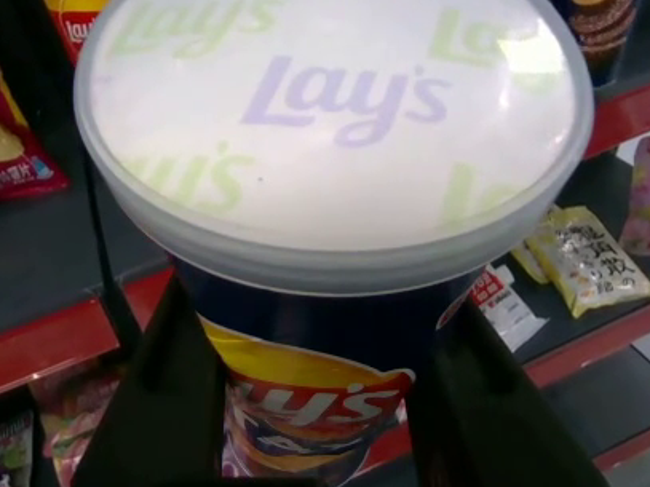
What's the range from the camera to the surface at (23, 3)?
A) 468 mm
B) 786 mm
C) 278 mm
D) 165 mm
A)
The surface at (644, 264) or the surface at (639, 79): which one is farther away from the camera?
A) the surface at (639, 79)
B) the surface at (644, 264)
B)
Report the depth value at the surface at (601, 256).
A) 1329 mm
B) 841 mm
B)
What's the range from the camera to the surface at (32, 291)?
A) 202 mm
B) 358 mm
B)
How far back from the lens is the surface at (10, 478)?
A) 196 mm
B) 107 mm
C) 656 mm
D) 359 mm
C)
